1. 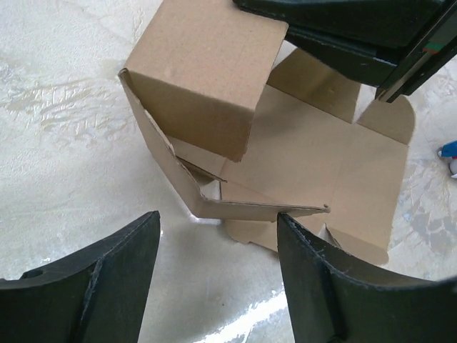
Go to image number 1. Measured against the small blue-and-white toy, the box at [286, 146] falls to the left in the image.
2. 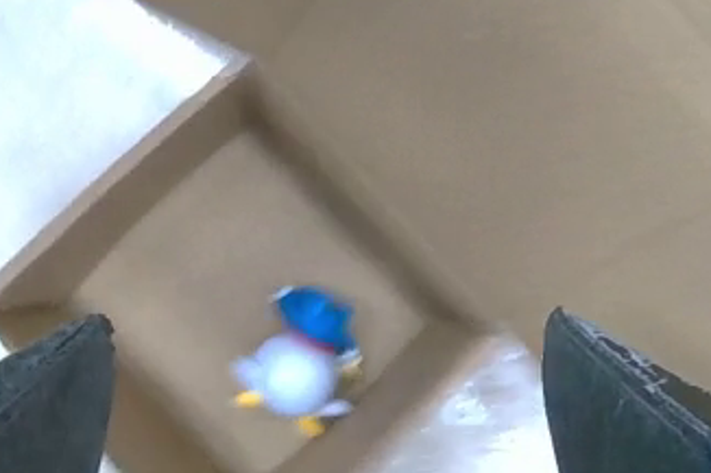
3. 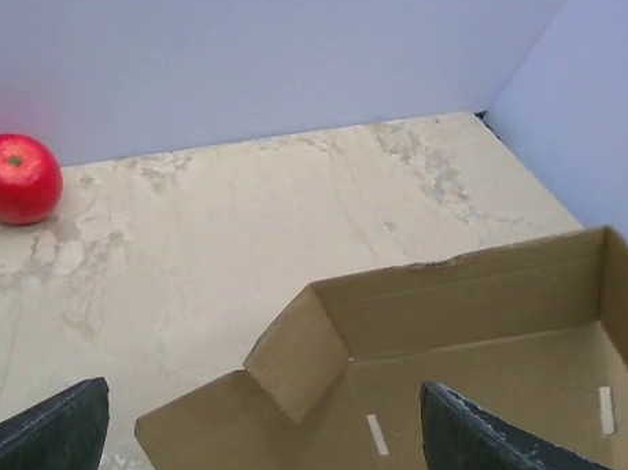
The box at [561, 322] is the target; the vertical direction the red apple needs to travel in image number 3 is down.
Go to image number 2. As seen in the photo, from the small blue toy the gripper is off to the right.
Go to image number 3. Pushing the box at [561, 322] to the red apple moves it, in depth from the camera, farther
